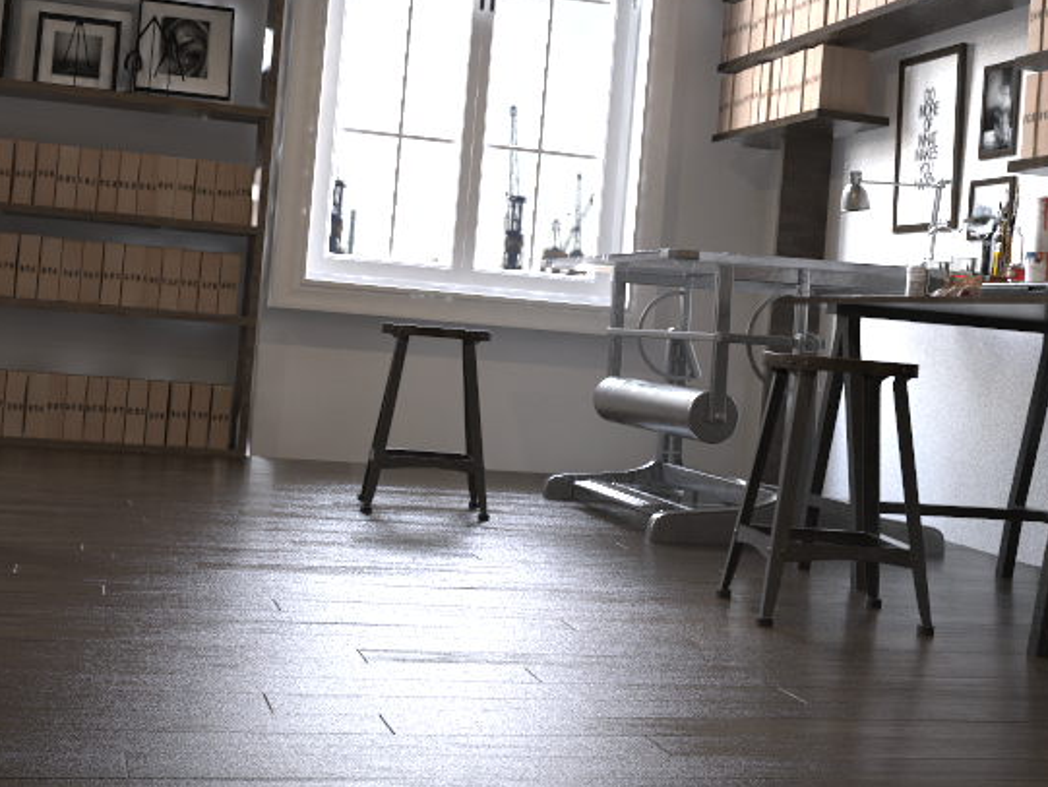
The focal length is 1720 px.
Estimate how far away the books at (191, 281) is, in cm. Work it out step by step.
Edges: (191, 249), (188, 312)
Actual size ≈ 22.8 cm
Size in pixels = √((191 - 188)² + (312 - 249)²) = 63 px
Depth = focal length × actual size / size in pixels = 1720 × 22.8 / 63 = 622.5 cm
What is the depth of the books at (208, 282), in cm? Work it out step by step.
Edges: (212, 251), (206, 314)
Actual size ≈ 22.8 cm
Size in pixels = √((212 - 206)² + (314 - 251)²) = 63 px
Depth = focal length × actual size / size in pixels = 1720 × 22.8 / 63 = 622.5 cm
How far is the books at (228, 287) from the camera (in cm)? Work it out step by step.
Edges: (231, 253), (227, 314)
Actual size ≈ 22.6 cm
Size in pixels = √((231 - 227)² + (314 - 253)²) = 61 px
Depth = focal length × actual size / size in pixels = 1720 × 22.6 / 61 = 637.2 cm
